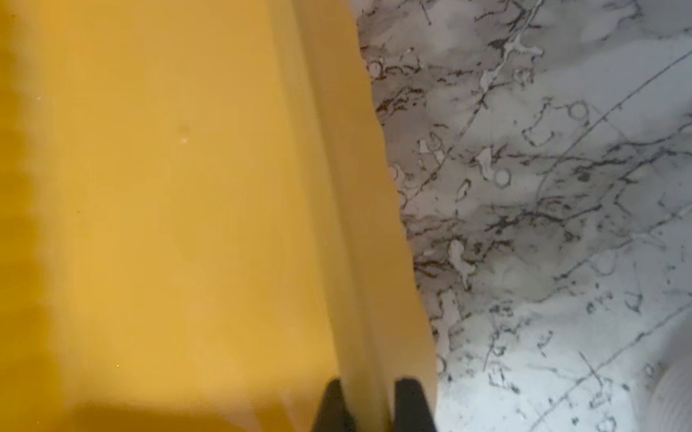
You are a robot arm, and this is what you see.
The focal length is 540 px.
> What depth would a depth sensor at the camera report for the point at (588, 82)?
Approximately 5.9 in
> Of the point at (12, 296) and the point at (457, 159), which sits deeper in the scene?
The point at (12, 296)
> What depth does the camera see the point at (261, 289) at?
Approximately 6.8 in
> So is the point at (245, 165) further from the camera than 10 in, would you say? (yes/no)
No
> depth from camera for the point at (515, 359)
Approximately 6.3 in
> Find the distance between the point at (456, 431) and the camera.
Approximately 6.6 in
